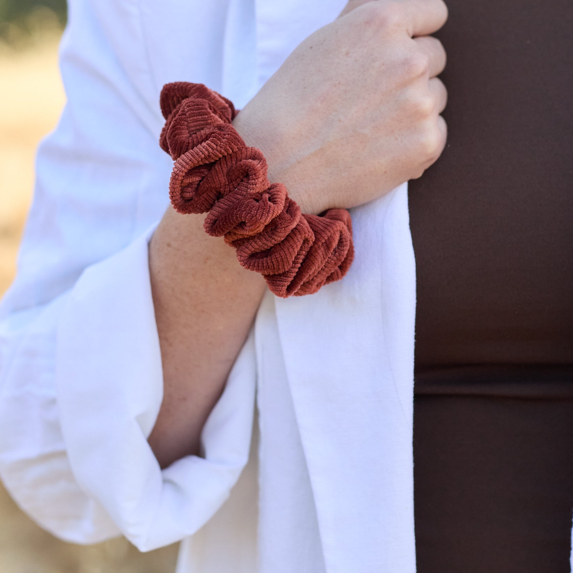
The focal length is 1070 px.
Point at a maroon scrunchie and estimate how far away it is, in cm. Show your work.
Location: (247, 195)
Edges: (161, 90), (324, 283)
Span in the image = sqrt((324 - 161)^2 + (283 - 90)^2) = 253 px
Real span ≈ 11.2 cm
Depth = focal length * real span / span in the image = 1070 * 11.2 / 253 = 47.4 cm
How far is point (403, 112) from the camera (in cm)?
51.4
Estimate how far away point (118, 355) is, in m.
0.542
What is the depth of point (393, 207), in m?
0.520
